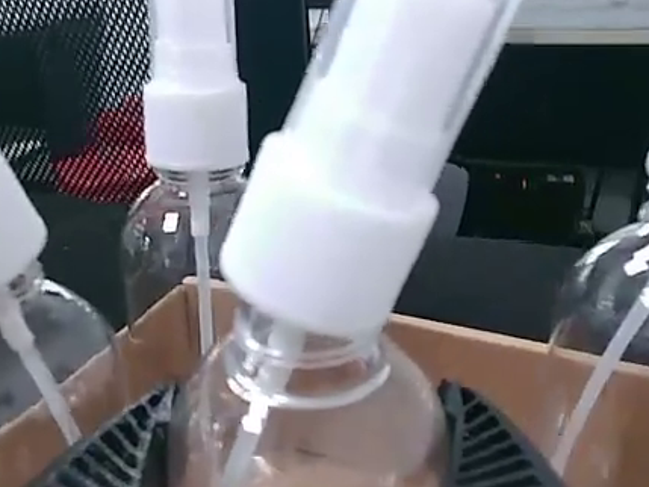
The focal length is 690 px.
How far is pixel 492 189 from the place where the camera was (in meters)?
1.755

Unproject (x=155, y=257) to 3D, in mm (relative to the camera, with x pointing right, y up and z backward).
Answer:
(-43, -4, -171)

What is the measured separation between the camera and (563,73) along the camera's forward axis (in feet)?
5.856

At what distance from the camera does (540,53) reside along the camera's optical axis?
1793 millimetres

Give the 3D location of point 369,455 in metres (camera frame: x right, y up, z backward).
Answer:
(0.007, -0.032, -0.102)

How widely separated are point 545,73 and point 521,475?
1834 millimetres

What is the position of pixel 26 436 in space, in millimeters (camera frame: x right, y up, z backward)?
(-53, -34, -116)

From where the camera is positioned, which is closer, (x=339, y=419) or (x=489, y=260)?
(x=339, y=419)

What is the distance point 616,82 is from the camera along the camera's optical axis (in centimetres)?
174.4

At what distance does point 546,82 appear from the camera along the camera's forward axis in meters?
1.807

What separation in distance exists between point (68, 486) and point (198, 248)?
0.081m

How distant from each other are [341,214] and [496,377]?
11.5 cm

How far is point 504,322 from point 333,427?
0.187 m

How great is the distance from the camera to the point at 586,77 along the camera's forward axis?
1766 mm

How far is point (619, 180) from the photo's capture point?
1.797 metres

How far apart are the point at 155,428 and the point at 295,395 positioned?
0.026 meters

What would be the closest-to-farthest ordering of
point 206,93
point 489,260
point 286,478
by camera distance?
point 286,478
point 206,93
point 489,260

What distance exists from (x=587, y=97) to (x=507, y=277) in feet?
5.319

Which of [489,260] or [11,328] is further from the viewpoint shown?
[489,260]

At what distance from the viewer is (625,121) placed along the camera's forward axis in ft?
5.793

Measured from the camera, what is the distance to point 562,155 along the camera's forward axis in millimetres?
1854

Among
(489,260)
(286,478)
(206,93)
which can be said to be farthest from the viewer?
(489,260)
